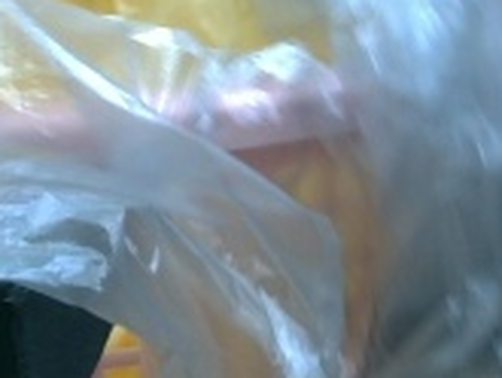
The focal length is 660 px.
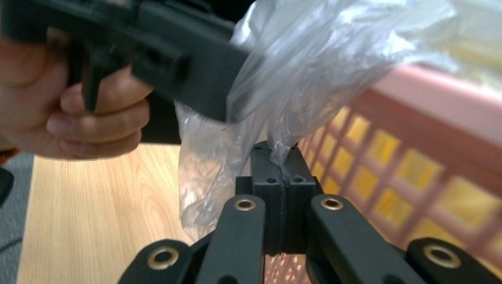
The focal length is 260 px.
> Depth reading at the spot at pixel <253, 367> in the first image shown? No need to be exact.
~0.09 m.
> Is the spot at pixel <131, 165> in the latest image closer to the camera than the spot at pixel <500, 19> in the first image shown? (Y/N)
N.
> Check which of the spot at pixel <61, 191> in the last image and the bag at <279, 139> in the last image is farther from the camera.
The spot at pixel <61, 191> in the last image.
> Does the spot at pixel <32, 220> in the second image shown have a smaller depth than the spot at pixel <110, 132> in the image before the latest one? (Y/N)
N.
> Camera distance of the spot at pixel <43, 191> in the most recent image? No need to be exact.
~0.30 m.
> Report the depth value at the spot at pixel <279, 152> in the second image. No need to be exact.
~0.10 m.
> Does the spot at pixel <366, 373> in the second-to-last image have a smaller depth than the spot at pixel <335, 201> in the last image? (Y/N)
N.
